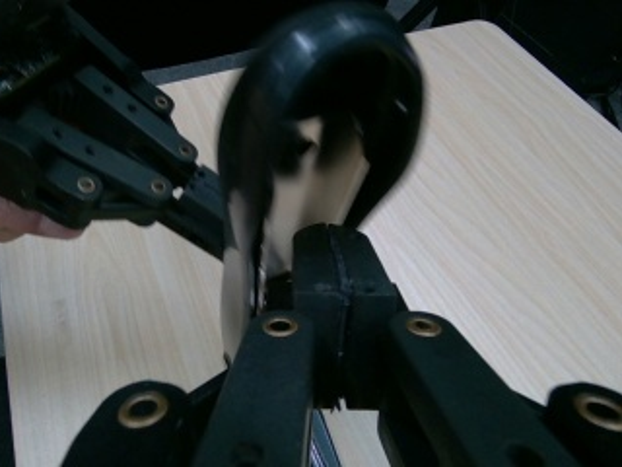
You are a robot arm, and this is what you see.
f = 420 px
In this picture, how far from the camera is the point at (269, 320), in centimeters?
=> That's 7.3 centimeters.
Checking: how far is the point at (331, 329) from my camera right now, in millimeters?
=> 79 millimeters or so.
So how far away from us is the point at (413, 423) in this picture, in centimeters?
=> Roughly 7.0 centimeters from the viewpoint.
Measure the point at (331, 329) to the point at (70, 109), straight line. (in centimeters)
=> Around 13.2 centimeters, point to point.
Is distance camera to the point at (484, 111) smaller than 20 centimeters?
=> No
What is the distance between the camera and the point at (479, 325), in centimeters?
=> Maybe 32.1 centimeters.
